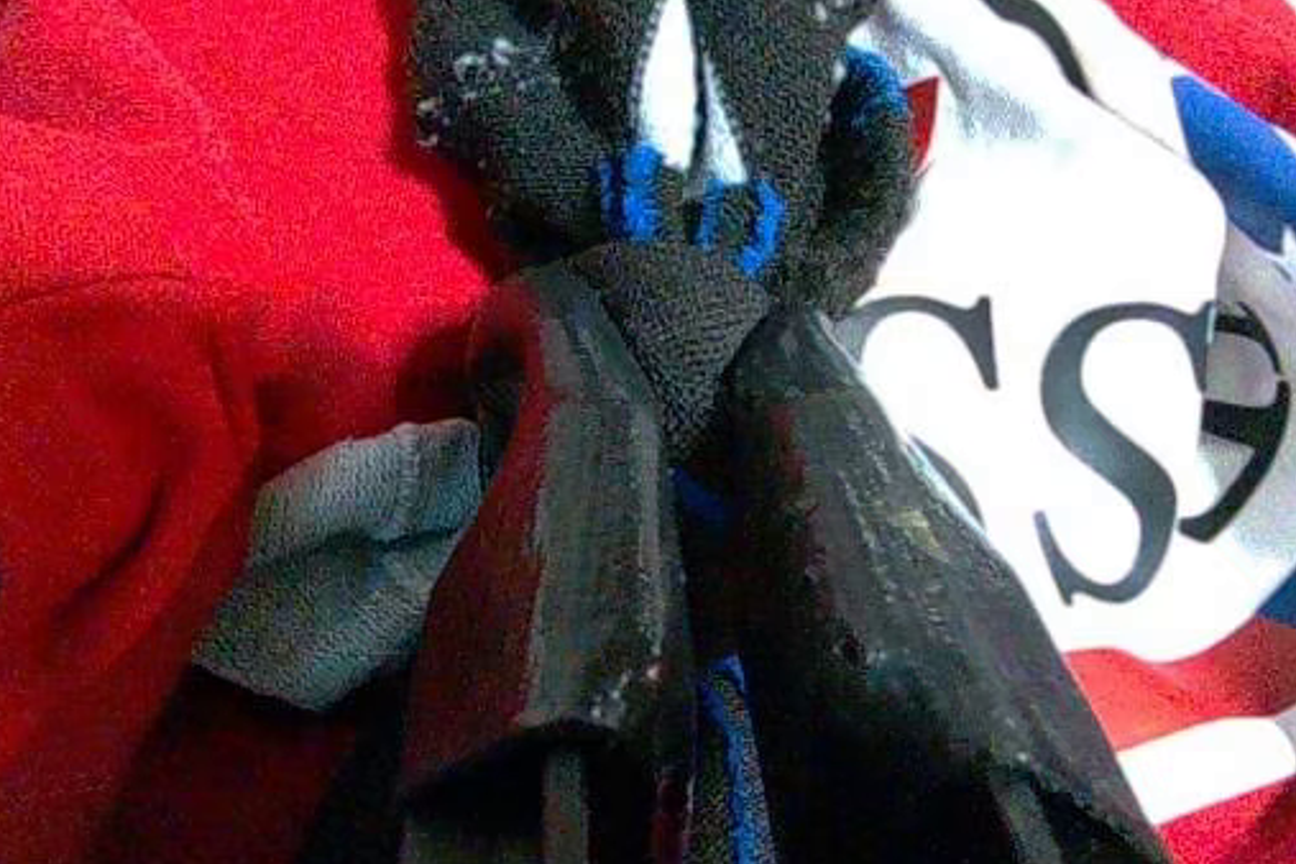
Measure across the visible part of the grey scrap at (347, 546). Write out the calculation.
Actual span ≈ 2.7 cm
Opposite edges: (281, 701), (399, 426)
Span in the image = sqrt((399 - 281)^2 + (701 - 426)^2) = 299 px
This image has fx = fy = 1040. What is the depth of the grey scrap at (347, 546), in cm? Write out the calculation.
Distance from the camera = focal length * actual span / span in the image = 1040 * 2.7 / 299 = 9.4 cm
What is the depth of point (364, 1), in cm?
13.2
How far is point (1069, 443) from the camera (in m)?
0.112
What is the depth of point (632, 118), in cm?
9.8
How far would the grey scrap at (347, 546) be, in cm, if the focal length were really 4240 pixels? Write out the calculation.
Distance from the camera = focal length * actual span / span in the image = 4240 * 2.7 / 299 = 38.3 cm
